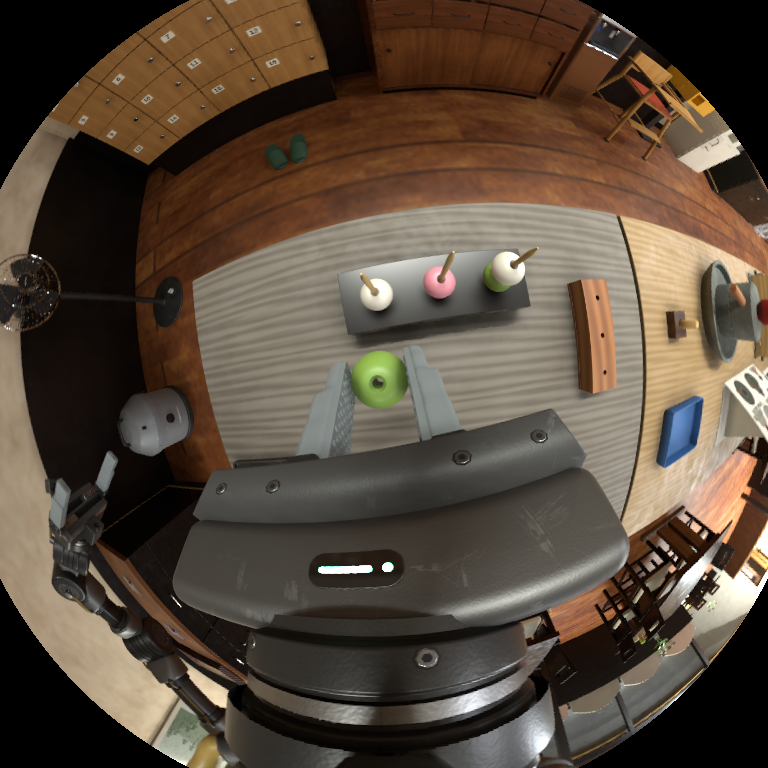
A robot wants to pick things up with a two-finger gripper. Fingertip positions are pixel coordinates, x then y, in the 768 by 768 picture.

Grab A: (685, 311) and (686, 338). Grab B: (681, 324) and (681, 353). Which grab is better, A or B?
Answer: A

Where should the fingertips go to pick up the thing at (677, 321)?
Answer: [[683, 309], [687, 339]]

